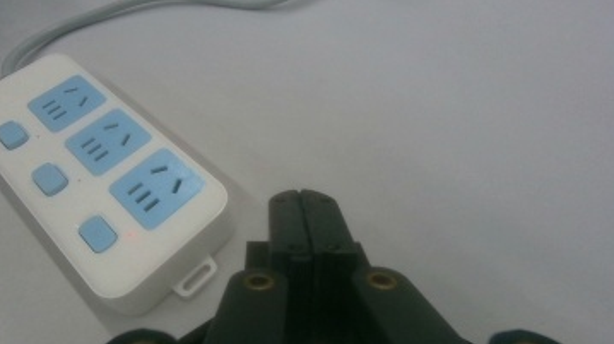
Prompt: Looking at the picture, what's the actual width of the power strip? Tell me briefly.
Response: The power strip is approximately 2.7 inches in width.

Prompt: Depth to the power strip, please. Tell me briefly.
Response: From where the picture was taken, the power strip is about 6.6 inches away.

